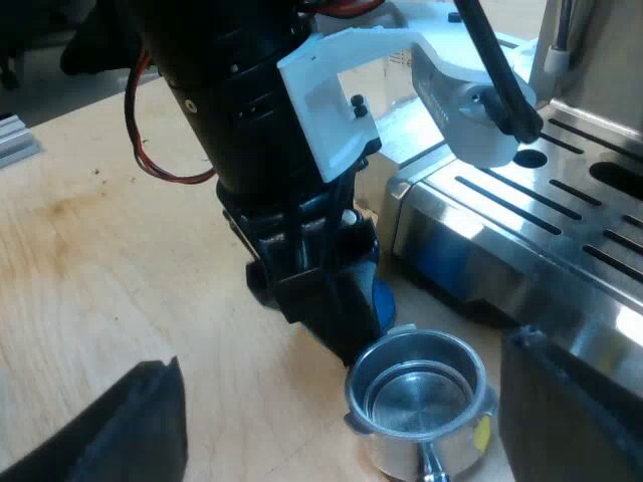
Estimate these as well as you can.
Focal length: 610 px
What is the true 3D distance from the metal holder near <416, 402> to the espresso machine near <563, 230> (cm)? 10.7 cm
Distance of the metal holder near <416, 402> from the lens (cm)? 27.2 cm
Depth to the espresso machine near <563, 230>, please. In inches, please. 11.5 in
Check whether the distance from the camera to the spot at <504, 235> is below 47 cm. yes
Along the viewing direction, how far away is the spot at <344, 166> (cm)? 24.4 cm
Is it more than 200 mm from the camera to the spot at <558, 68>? yes
